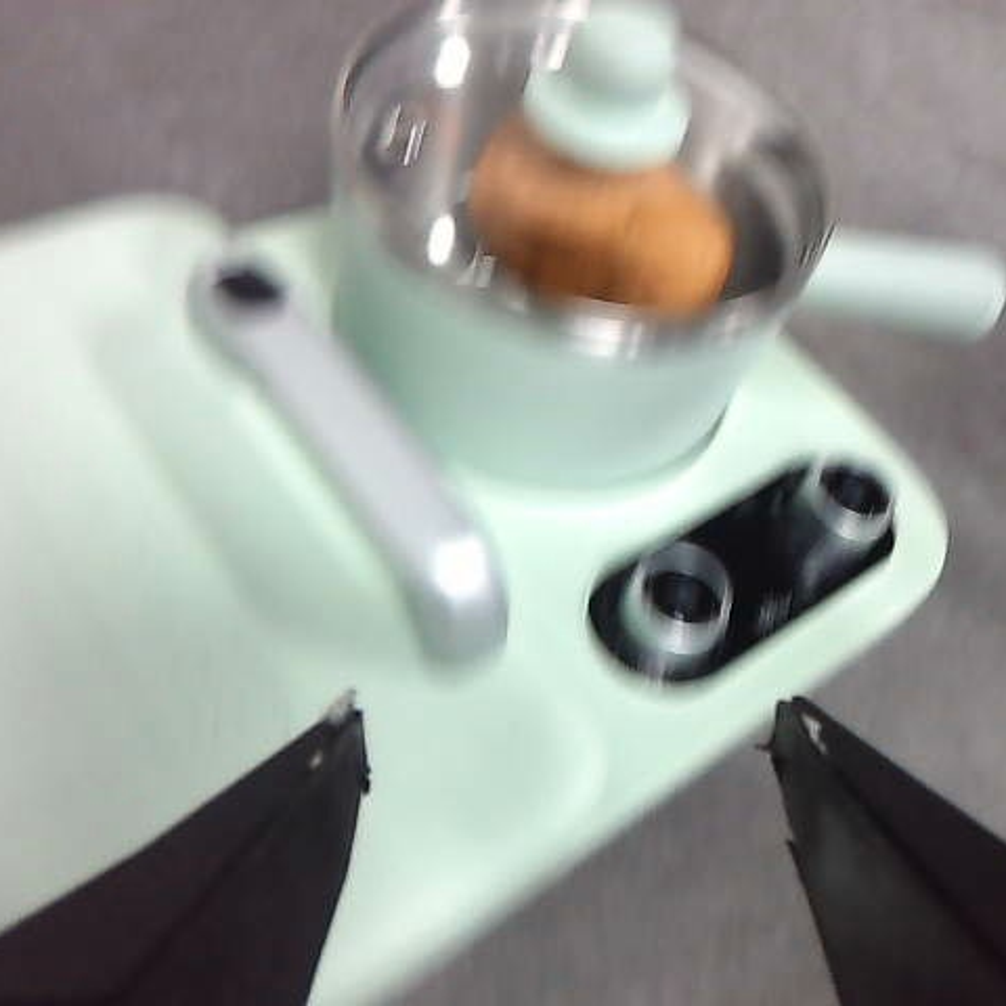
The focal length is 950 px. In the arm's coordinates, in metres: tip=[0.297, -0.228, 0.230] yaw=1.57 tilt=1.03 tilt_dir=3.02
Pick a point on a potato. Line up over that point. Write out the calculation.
Potato: pixel (600, 221)
Where the gripper would land: (480, 924)
Offset right in the image ≈ 0.020 m
Offset up in the image ≈ 0.192 m
Image right, in the arm's axes = (cos(yaw), sin(yaw)) = (cos(1.57), sin(1.57)) = (0.001, 1.000)
Image up, in the arm's axes = (-sin(yaw), cos(yaw)) = (-1.000, 0.001)
Move = offset right × image right + offset up × image up = 0.020 × (0.001, 1.000) + 0.192 × (-1.000, 0.001) = (-0.192, 0.020) m
New position = tip + move = (0.297, -0.228) + (-0.192, 0.020) = (0.105, -0.208) m
Distance to move = √((-0.192)² + 0.020²) = 0.193 m
Lined up to begin with (within 0.02 m)? 0.193 ≥ 0.02, so no
